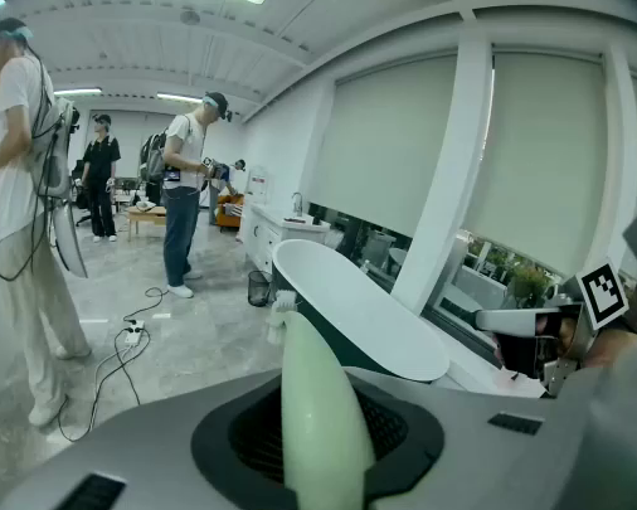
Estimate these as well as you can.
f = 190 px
The point at column 434, row 183 and the bathtub at pixel column 354, row 311 are 3.6 ft apart.
The point at column 389, row 151 lies at a distance from the point at column 217, row 228 of about 11.4 ft.
The straight-line distance between the point at column 236, row 218 and the point at column 229, row 229 is 1.4 ft.
When the point at column 229, row 229 and the point at column 389, row 151 are compared by distance to the camera, the closer is the point at column 389, row 151.
Seen from the camera, the bathtub at pixel column 354, row 311 lies at a depth of 4.7 ft.
Straight-line distance, the point at column 195, row 176 to the point at column 399, row 228: 5.3 ft.
Between the point at column 236, row 218 and the point at column 434, row 183, the one closer to the camera is the point at column 434, row 183.
The camera is separated from the point at column 399, row 228 by 4.7 ft.
